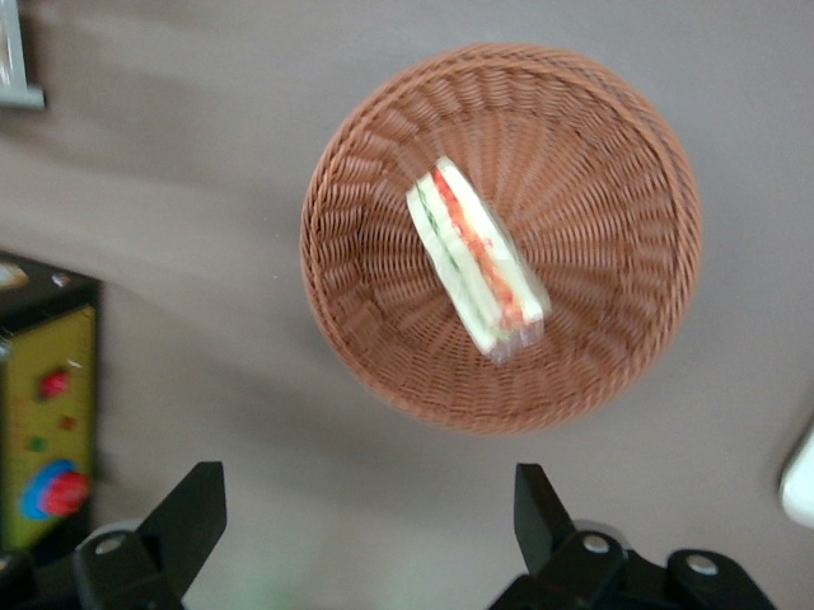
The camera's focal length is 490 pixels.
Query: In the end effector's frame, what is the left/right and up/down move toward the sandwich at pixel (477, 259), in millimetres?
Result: right 57 mm and up 59 mm
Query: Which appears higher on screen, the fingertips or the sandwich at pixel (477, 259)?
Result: the sandwich at pixel (477, 259)
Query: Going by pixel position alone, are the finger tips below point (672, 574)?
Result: no
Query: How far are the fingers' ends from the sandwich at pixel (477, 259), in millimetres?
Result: around 190 mm
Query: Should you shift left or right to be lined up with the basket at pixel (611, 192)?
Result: right
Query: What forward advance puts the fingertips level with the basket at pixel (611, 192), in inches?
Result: around 9.3 in
